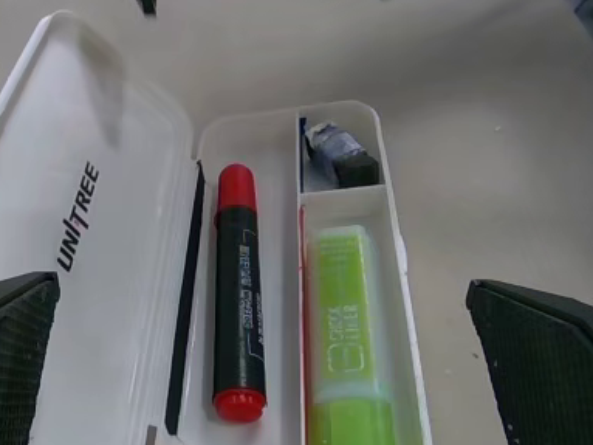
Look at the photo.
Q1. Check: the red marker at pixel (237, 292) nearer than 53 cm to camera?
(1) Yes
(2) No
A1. 1

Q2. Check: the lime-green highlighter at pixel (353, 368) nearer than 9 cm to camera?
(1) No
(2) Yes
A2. 1

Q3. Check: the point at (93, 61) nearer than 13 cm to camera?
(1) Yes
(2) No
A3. 2

